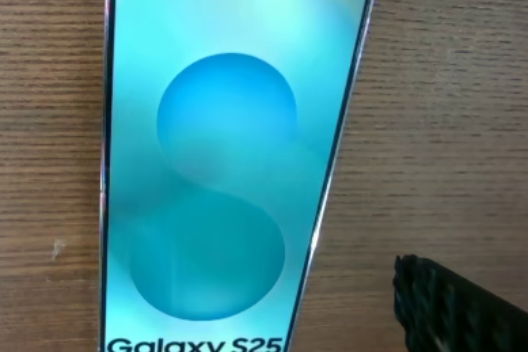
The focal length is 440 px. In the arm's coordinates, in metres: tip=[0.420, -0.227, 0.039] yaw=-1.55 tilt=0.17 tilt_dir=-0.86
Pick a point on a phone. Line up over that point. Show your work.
Phone: pixel (235, 25)
Spot straight below the gripper: (178, 188)
Offset right in the picture ≈ 0.015 m
Offset up in the picture ≈ 0.049 m
Picture right, in the arm's axes = (cos(yaw), sin(yaw)) = (cos(-1.55), sin(-1.55)) = (0.021, -1.000)
Picture up, in the arm's axes = (-sin(yaw), cos(yaw)) = (1.000, 0.021)
Move = offset right * picture right + offset up * picture up = 0.015 * (0.021, -1.000) + 0.049 * (1.000, 0.021) = (0.049, -0.014) m
Goal = tip + move = (0.420, -0.227) + (0.049, -0.014) = (0.469, -0.241) m
Distance to move = sqrt(0.049^2 + (-0.014)^2) = 0.051 m
Lined up to begin with (within 0.02 m)? 0.051 >= 0.02, so no
